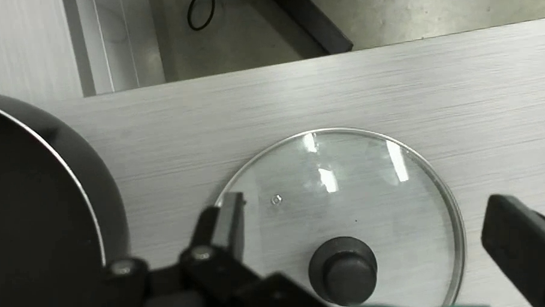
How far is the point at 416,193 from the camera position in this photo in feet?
1.33

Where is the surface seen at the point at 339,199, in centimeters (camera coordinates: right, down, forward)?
(6.2, 4.2, 40.1)

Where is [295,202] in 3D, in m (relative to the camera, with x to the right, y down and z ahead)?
(0.021, 0.045, 0.399)

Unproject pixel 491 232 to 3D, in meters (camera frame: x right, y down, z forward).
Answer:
(0.078, 0.028, 0.154)

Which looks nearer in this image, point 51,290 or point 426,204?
point 51,290

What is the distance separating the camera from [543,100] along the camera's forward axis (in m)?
0.41

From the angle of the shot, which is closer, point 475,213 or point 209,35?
point 475,213

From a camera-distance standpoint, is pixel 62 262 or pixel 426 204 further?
pixel 426 204

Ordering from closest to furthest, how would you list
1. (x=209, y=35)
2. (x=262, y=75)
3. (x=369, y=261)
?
(x=369, y=261)
(x=262, y=75)
(x=209, y=35)

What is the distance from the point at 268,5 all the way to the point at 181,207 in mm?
992

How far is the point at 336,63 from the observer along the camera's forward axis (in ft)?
1.28

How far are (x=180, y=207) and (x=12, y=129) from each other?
14.4cm

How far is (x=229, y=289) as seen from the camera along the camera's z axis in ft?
0.33

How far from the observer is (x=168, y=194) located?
0.39 metres

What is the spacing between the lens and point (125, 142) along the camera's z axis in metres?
0.38

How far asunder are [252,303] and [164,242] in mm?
322

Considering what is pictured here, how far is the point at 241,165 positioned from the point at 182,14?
3.177 ft

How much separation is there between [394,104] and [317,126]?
73 mm

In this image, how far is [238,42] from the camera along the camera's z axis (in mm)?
1262

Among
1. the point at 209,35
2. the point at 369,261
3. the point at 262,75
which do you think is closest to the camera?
the point at 369,261

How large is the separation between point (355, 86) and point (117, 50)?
0.874 feet

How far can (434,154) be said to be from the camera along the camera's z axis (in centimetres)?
40.5

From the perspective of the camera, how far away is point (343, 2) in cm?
127.7
